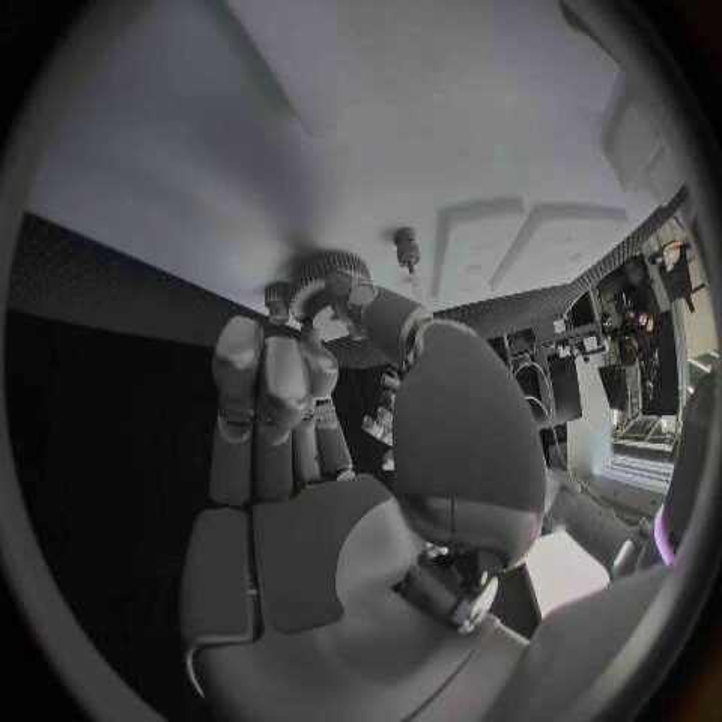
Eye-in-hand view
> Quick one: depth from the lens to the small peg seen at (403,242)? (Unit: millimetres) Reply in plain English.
Maybe 107 millimeters.
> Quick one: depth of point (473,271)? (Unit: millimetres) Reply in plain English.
Maybe 147 millimeters.
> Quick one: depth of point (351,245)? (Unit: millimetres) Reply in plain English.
Maybe 116 millimeters.
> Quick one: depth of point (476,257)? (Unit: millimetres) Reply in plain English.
Maybe 127 millimeters.
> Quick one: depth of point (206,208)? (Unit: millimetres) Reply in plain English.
Maybe 67 millimeters.
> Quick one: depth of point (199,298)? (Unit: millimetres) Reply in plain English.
Maybe 132 millimeters.
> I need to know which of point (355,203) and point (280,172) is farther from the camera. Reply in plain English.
Point (355,203), I'd say.
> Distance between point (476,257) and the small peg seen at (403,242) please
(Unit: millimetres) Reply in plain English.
It comes to 65 millimeters.
